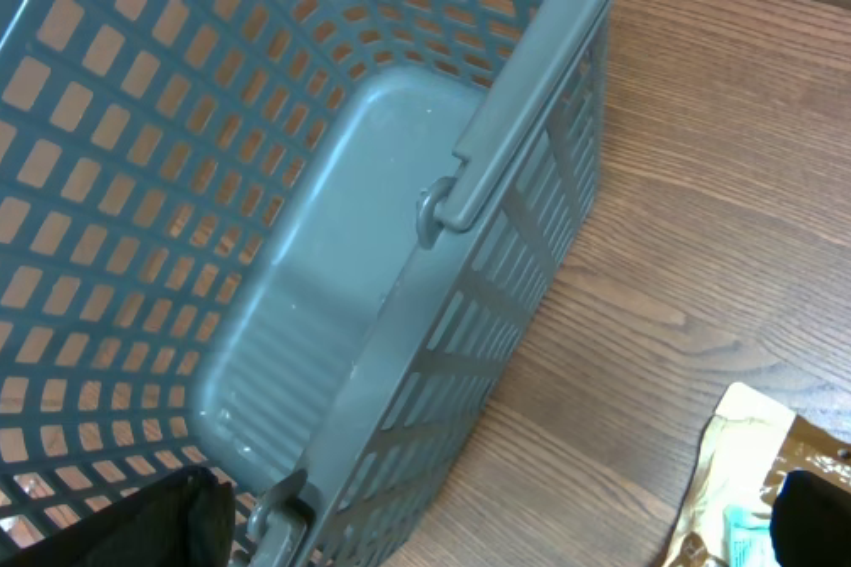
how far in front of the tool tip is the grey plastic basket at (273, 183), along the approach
36.6 cm

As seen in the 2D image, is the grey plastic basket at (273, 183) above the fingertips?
yes

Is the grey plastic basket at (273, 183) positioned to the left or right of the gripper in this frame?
left

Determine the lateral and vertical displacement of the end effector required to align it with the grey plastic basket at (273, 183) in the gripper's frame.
left 17.1 cm, down 3.3 cm

